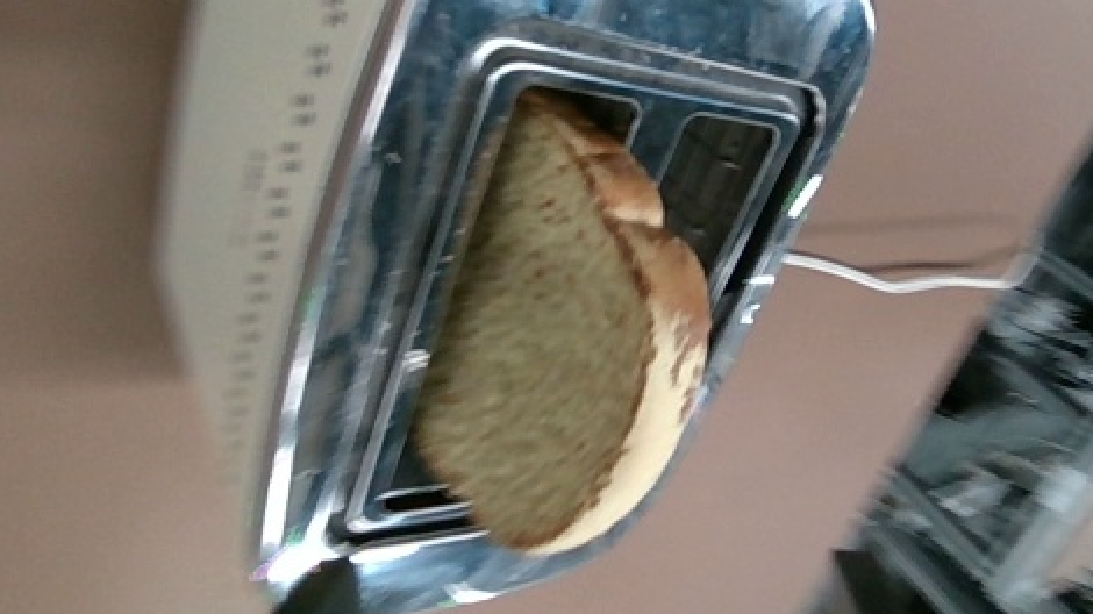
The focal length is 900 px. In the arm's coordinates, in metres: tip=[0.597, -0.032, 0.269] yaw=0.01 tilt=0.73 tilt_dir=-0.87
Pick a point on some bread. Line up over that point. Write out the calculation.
Bread: at (563, 329)
Where the gripper would land: (431, 303)
Offset right in the image ≈ 0.023 m
Offset up in the image ≈ 0.003 m
Image right, in the arm's axes = (cos(yaw), sin(yaw)) = (cos(0.01), sin(0.01)) = (1.000, 0.010)
Image up, in the arm's axes = (-sin(yaw), cos(yaw)) = (-0.010, 1.000)
Move = offset right × image right + offset up × image up = 0.023 × (1.000, 0.010) + 0.003 × (-0.010, 1.000) = (0.023, 0.003) m
New position = tip + move = (0.597, -0.032) + (0.023, 0.003) = (0.620, -0.029) m
Distance to move = √(0.023² + 0.003²) = 0.023 m
Lined up before moving (within 0.02 m)? 0.023 ≥ 0.02, so no
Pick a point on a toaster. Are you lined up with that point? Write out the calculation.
Toaster: at (326, 154)
Where the gripper would land: (431, 303)
Offset right in the image ≈ -0.014 m
Offset up in the image ≈ 0.041 m
Image right, in the arm's axes = (cos(yaw), sin(yaw)) = (cos(0.01), sin(0.01)) = (1.000, 0.010)
Image up, in the arm's axes = (-sin(yaw), cos(yaw)) = (-0.010, 1.000)
Move = offset right × image right + offset up × image up = -0.014 × (1.000, 0.010) + 0.041 × (-0.010, 1.000) = (-0.014, 0.041) m
New position = tip + move = (0.597, -0.032) + (-0.014, 0.041) = (0.583, 0.009) m
Distance to move = √((-0.014)² + 0.041²) = 0.043 m
Lined up (within 0.02 m)? 0.043 ≥ 0.02, so no
